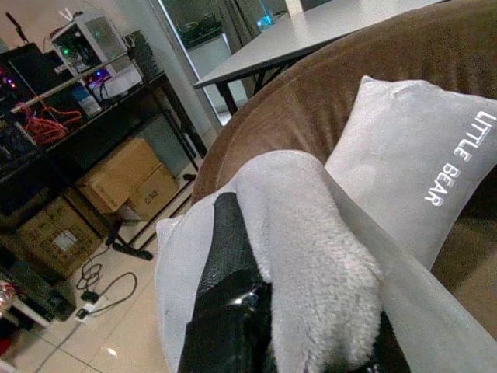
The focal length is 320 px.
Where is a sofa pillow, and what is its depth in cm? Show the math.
Position in the image: (415, 151)
Endpoints: (351, 114), (473, 191)
Size in the image = √((473 − 351)² + (191 − 114)²) = 144 px
Physical size ≈ 23.1 cm
Depth = focal length × physical size / size in the image = 320 × 23.1 / 144 = 51.3 cm
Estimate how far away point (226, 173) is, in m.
0.662
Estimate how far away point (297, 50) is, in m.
0.826
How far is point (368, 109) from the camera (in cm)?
55.9
